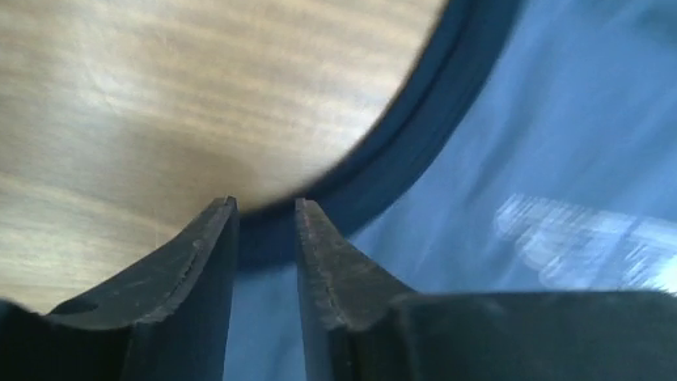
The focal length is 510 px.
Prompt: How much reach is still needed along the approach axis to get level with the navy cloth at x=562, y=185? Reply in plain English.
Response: Depth-wise, along the approach, the navy cloth at x=562, y=185 lies in front of the fingers by 3.9 centimetres.

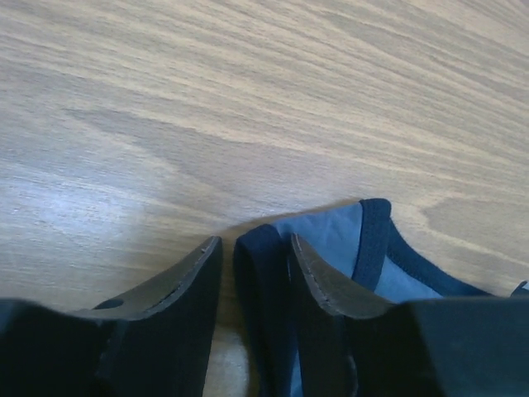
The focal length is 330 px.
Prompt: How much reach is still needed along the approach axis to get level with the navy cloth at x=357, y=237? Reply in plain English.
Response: Depth-wise, along the approach, the navy cloth lies in front of the fingers by 1.3 centimetres.

